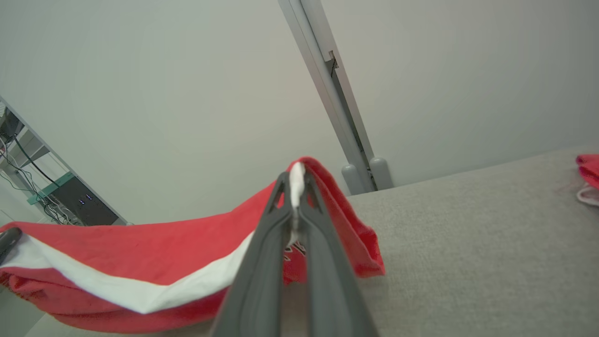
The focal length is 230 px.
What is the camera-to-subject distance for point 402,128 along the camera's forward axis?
1.636 ft

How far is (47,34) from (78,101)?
0.595 ft

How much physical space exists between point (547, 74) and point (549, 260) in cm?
42.6

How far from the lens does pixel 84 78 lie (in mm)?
600

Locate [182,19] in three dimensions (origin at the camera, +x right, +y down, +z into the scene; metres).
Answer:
(-0.239, -0.301, 0.462)

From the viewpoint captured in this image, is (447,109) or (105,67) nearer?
(447,109)

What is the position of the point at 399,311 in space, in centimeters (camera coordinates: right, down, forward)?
(7.1, 10.4, 15.9)

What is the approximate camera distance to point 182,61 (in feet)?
1.686

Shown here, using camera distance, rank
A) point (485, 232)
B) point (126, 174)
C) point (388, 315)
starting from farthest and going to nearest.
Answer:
1. point (126, 174)
2. point (485, 232)
3. point (388, 315)

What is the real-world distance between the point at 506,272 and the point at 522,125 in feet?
1.467

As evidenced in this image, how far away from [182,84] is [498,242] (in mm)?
629

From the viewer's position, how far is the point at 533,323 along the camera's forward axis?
121 mm

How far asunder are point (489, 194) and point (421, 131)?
311 millimetres

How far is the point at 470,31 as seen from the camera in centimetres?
37.4

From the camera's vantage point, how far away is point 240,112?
557 mm

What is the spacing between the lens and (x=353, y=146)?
0.556 meters

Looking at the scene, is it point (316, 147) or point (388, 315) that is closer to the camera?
point (388, 315)

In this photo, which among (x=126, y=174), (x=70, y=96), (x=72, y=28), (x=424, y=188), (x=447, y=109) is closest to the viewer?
(x=424, y=188)

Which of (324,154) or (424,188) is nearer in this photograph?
(424,188)

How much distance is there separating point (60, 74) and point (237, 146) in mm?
544

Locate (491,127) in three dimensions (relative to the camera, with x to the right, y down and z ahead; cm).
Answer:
(39.3, -7.9, 45.5)

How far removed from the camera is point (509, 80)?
0.401m

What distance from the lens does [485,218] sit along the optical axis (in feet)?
0.630
